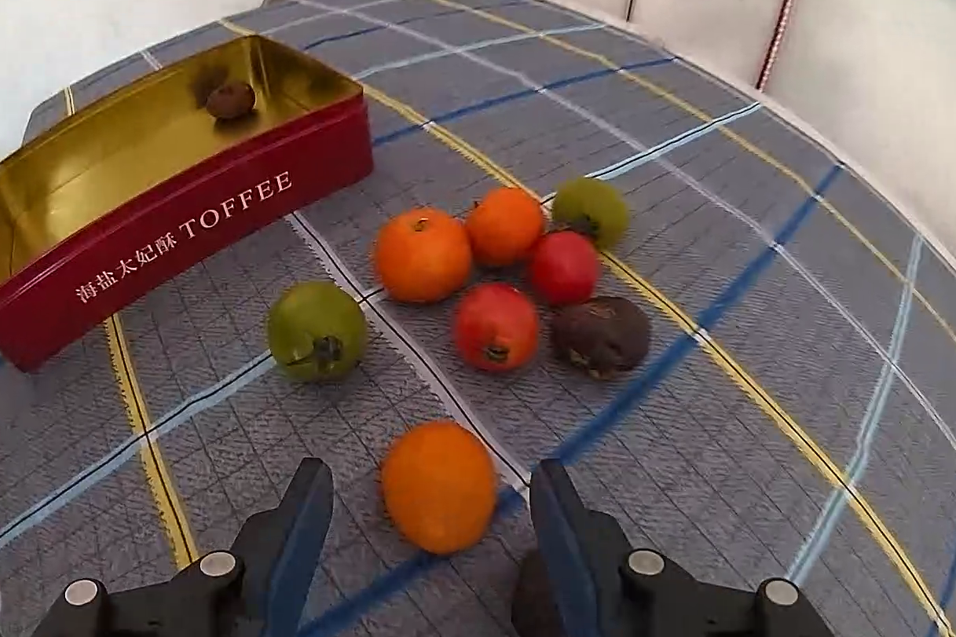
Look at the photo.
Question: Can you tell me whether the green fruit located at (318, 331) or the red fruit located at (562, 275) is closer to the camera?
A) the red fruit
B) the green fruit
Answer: B)

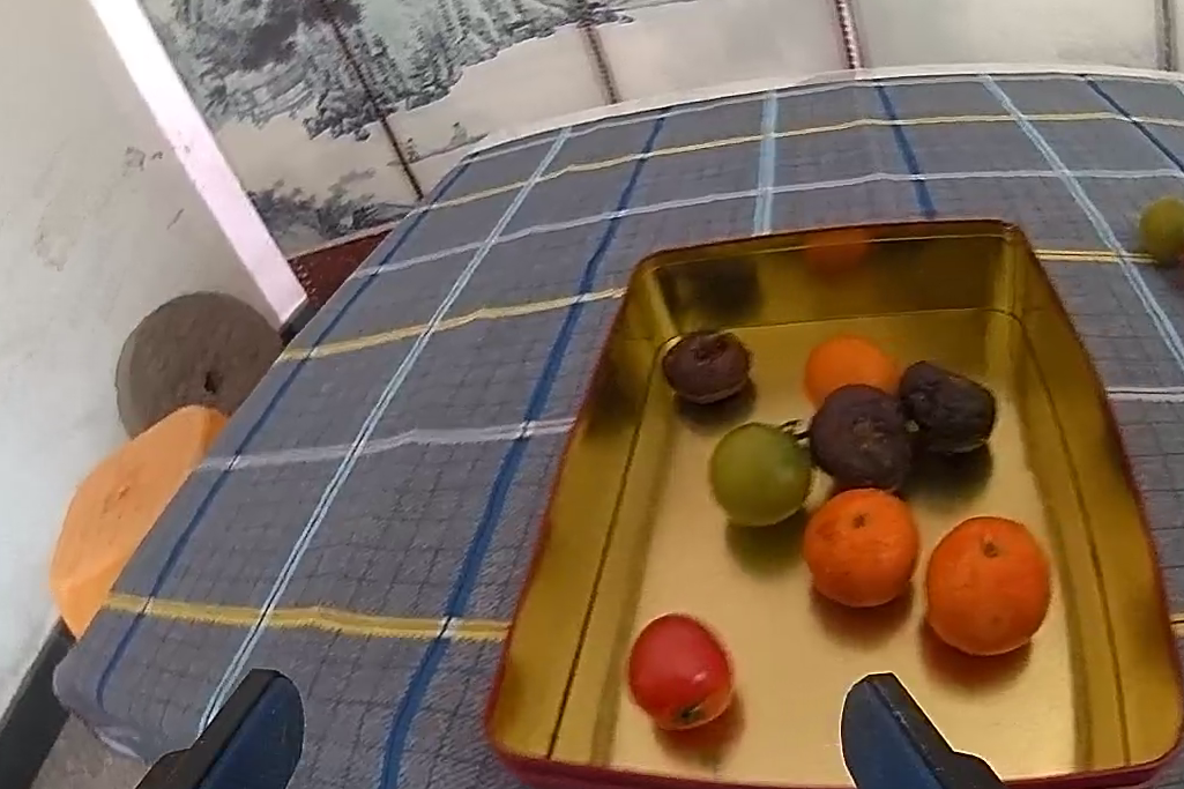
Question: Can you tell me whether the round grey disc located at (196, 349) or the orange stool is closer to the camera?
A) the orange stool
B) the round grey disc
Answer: A)

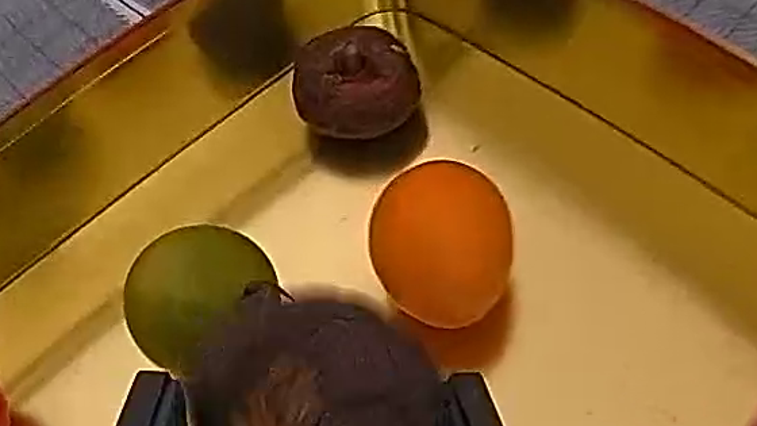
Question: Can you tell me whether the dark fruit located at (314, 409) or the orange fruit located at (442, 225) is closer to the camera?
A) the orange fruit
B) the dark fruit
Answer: B)

